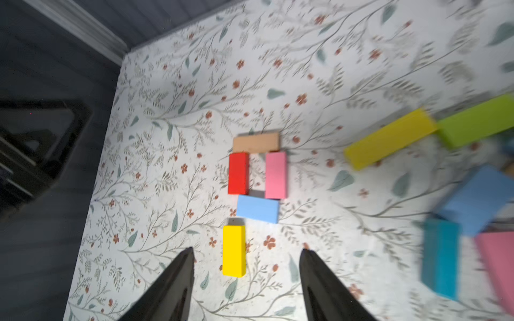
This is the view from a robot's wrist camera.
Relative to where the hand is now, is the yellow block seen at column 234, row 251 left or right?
left
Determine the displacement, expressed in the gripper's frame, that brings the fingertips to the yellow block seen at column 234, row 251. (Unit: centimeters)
2.2 centimeters left; 13.4 centimeters down; 10.8 centimeters forward
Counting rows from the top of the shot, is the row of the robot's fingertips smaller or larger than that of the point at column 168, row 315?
smaller
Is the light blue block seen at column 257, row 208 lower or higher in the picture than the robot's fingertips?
higher
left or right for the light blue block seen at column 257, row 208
right
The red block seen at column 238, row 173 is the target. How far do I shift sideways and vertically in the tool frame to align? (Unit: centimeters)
1.8 centimeters left; 5.7 centimeters down
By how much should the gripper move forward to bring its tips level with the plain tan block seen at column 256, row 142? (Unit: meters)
approx. 0.197 meters
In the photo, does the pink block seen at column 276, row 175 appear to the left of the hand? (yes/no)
no
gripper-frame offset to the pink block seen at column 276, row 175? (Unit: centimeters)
3.6 centimeters right; 4.6 centimeters down; 15.3 centimeters forward
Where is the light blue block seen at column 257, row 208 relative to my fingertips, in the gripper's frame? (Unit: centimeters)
1.0 centimeters right; 8.4 centimeters down; 13.4 centimeters forward
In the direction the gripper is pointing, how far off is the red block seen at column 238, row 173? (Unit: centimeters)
approx. 17.6 centimeters
